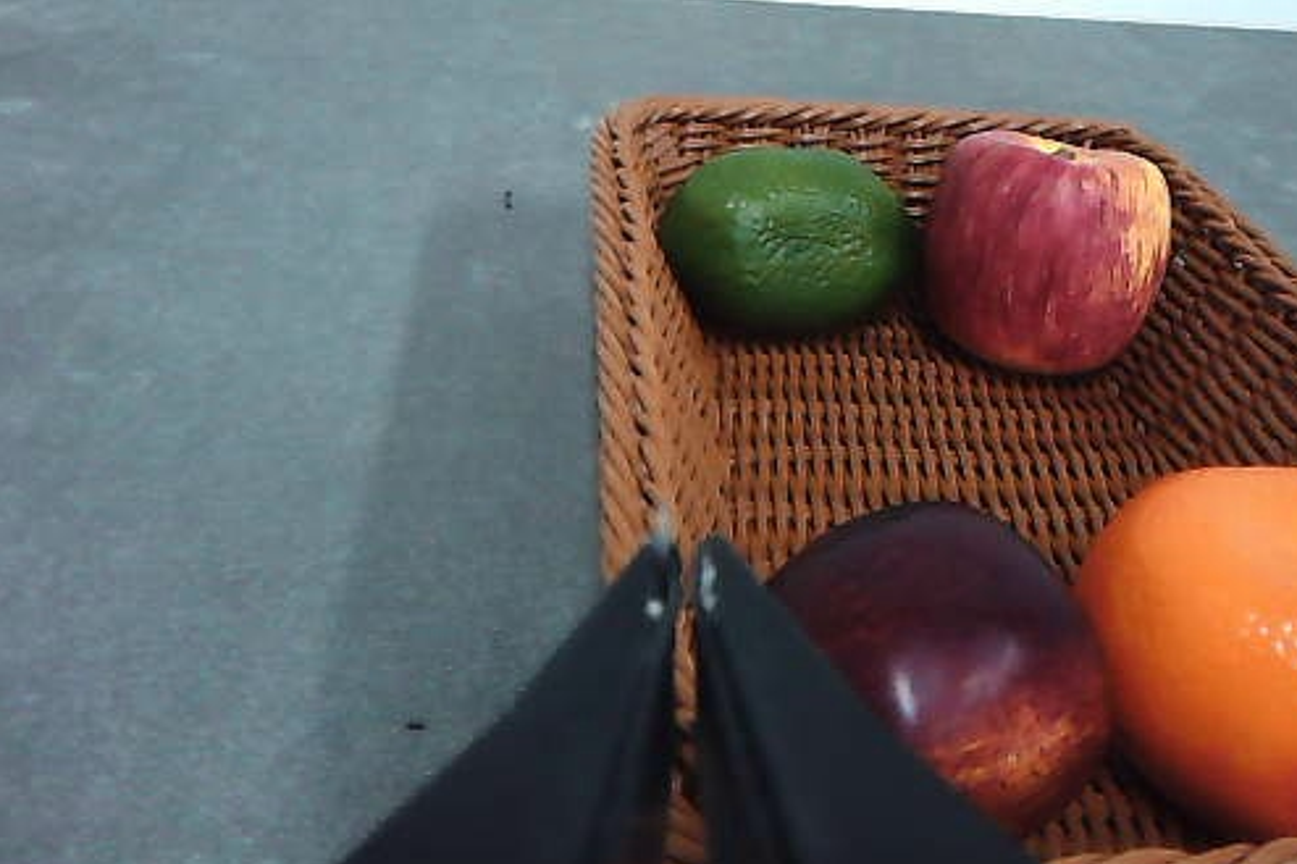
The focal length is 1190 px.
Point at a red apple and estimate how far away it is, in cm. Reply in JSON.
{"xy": [1048, 232], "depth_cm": 33.7}
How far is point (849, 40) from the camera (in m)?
0.689
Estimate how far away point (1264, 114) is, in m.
0.638
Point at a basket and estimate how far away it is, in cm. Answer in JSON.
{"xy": [762, 442], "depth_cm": 33.3}
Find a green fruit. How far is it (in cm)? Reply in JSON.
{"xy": [786, 240], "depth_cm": 35.1}
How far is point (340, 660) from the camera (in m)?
0.272
